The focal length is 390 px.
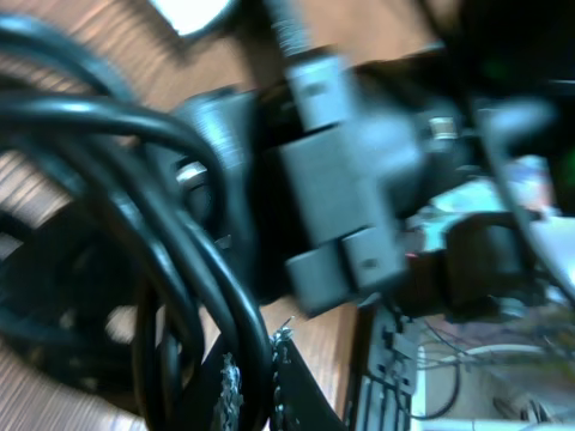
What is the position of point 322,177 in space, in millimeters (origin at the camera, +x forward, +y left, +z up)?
(100, -9, 10)

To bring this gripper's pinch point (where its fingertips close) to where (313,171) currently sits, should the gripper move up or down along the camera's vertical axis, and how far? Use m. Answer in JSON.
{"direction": "up", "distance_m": 0.045}

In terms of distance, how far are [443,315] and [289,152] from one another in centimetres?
31.3

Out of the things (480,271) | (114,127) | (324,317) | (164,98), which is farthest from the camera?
(324,317)

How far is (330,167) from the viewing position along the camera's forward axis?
9.9 centimetres

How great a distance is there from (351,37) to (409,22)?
0.228 metres

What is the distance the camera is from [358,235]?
0.101 m

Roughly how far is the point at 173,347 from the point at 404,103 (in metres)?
0.102

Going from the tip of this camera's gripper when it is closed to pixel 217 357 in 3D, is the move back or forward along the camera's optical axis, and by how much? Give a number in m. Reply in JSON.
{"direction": "back", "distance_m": 0.018}

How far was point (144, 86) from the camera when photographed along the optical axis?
1.126 ft

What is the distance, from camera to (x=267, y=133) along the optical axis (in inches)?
4.42

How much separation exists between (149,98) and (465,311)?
32.7 centimetres

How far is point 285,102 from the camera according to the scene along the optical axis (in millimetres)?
100

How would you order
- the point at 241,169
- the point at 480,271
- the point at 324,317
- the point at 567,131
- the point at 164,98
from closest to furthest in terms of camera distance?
the point at 241,169 → the point at 567,131 → the point at 480,271 → the point at 164,98 → the point at 324,317

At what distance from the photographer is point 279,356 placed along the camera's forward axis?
7.9cm

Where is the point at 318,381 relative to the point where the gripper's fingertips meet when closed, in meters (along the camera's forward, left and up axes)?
(0.258, -0.034, -0.116)

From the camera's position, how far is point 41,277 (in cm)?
11.9

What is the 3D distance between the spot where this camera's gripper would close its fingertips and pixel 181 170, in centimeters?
5.2

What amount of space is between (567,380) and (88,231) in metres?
1.900

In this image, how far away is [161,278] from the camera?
0.084 m

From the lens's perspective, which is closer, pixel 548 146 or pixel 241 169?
pixel 241 169

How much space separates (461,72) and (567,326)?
1437mm

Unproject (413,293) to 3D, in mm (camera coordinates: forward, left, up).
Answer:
(373, -118, -74)

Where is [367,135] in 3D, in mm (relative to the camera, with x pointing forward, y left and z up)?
(123, -25, 25)

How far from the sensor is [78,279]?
0.120 metres

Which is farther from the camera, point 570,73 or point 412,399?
point 412,399

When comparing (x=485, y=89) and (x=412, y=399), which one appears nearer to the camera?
(x=485, y=89)
